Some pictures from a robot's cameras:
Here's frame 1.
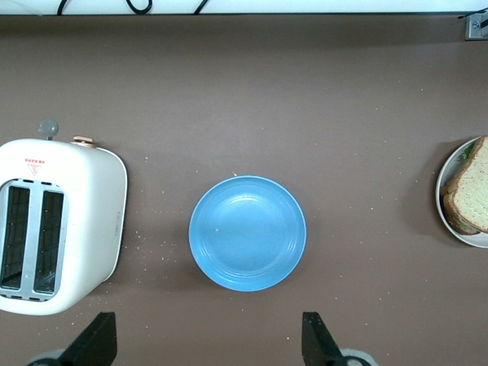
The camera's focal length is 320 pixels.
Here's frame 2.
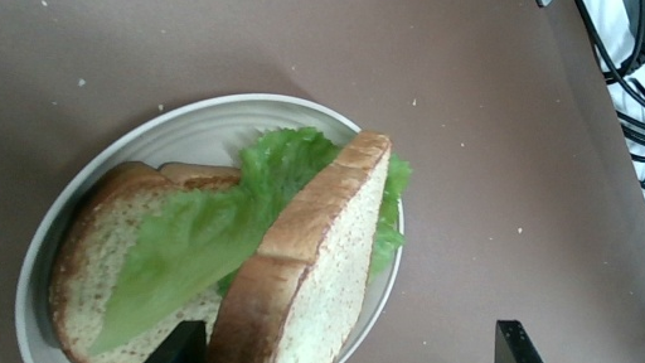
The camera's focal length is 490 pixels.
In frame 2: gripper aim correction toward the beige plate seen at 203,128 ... left by 0.075 m and up by 0.064 m
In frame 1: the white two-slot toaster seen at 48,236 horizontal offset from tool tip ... left by 0.225 m
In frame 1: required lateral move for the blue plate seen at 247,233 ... right
